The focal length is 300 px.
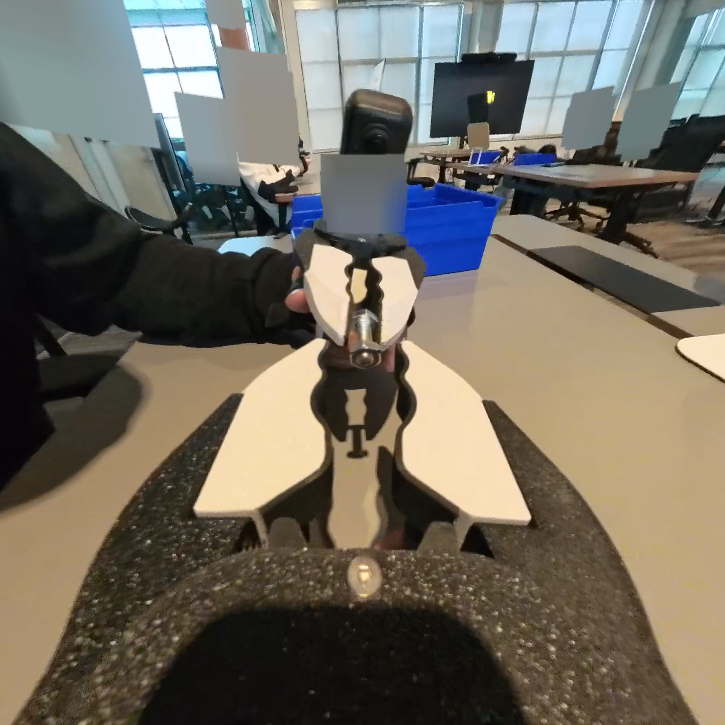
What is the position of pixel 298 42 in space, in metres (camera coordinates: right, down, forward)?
(-1.040, -5.174, 4.912)

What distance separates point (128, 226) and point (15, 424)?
0.708ft

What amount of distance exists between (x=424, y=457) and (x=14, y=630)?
0.721ft

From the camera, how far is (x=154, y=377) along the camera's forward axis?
299 millimetres

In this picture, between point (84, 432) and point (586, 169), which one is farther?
point (586, 169)

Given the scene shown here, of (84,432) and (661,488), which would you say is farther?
(84,432)

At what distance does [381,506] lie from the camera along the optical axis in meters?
0.184

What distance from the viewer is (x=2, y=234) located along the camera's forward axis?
240 millimetres

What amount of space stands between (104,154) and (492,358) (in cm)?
349.1

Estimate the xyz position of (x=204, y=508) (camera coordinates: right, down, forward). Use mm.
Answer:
(-32, 30, 62)

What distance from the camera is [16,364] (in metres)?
0.254

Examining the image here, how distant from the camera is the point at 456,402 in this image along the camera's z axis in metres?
0.090

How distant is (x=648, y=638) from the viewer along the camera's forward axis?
4.6 centimetres

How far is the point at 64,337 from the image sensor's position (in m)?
1.785

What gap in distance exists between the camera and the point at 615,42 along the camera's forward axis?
16.323 ft

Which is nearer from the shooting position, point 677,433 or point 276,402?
point 276,402

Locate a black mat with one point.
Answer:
[612,274]

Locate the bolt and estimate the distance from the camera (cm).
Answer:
(361, 325), 14.9 cm

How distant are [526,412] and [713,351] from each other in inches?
8.21
